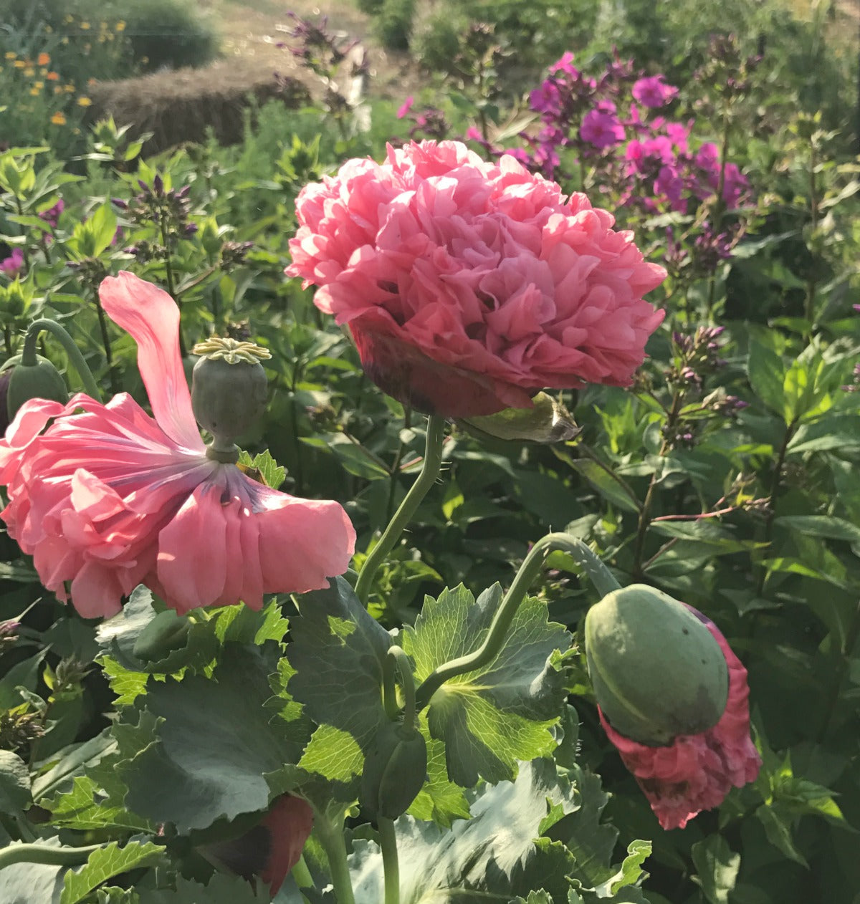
Is the wilting pink poppy located at (695,755) small enough across to fit a 7 centimeters opening?
1) Yes
2) No
-> 1
Grasp planning: width of the green seed pod located at (653,665)?
1) 5.7 centimeters
2) 3.1 centimeters
3) 1.7 centimeters
4) 10.4 centimeters
-> 2
How far does the camera sit from the wilting pink poppy located at (695,755)?
1) 38.0 centimeters
2) 76.1 centimeters
-> 1
Please estimate how far the green seed pod located at (653,665) lies from the pale pink petal located at (155,350).
1) 25.9 centimeters
2) 78.2 centimeters
3) 45.0 centimeters
4) 14.9 centimeters
-> 4
